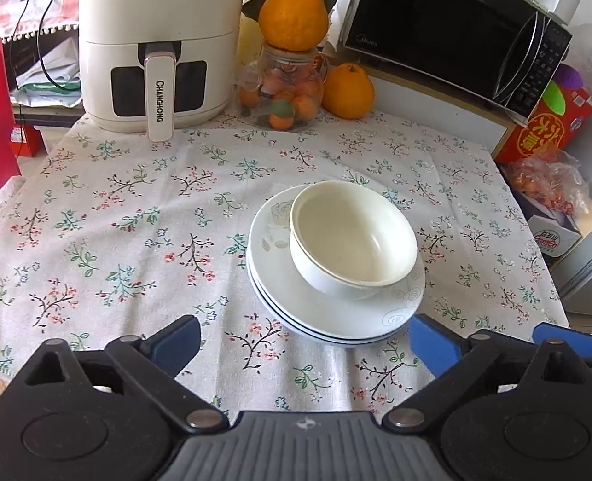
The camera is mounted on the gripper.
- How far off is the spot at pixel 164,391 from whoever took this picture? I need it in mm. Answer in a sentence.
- From the lens, the spot at pixel 164,391 is about 69 mm away.
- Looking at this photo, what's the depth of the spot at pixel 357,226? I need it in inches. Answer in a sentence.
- The spot at pixel 357,226 sits 13.0 in from the camera.
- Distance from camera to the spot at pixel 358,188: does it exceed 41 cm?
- no
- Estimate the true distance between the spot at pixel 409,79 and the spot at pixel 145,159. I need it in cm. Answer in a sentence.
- The spot at pixel 409,79 and the spot at pixel 145,159 sit about 53.2 cm from each other.
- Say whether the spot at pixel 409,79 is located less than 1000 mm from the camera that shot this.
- yes
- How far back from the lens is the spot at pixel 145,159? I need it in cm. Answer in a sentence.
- The camera sees the spot at pixel 145,159 at a depth of 40.6 cm.
